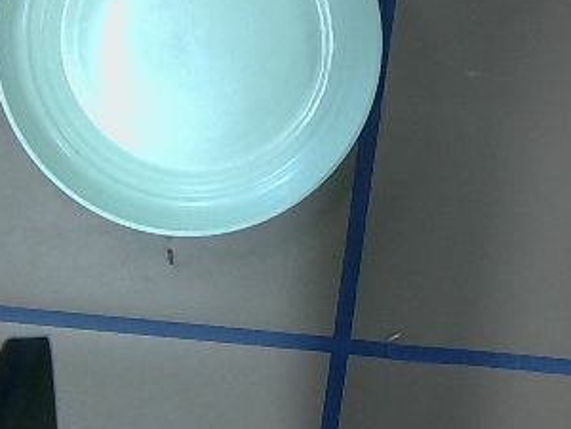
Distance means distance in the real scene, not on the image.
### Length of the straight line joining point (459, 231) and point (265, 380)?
Looks like 14.1 cm.

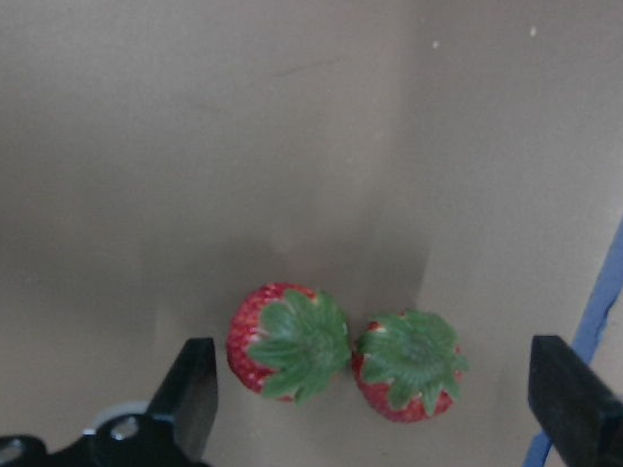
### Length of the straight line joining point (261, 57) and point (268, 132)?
Looks like 1.9 cm.

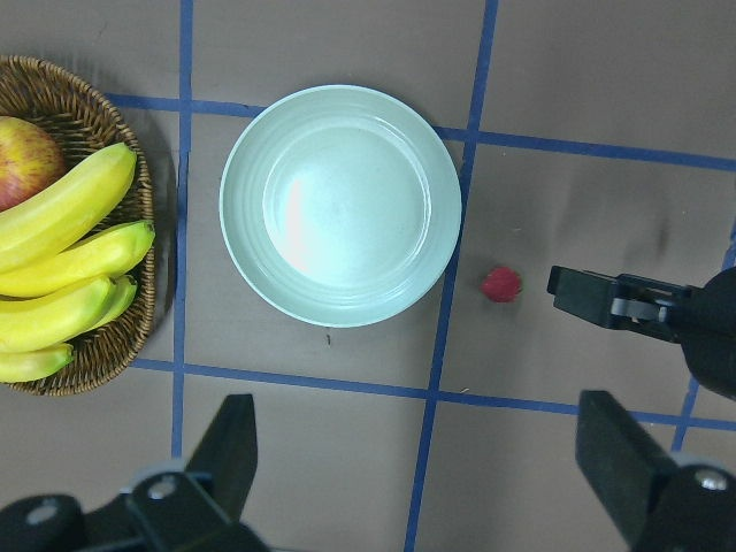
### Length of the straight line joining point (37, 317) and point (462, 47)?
Looks like 39.3 cm.

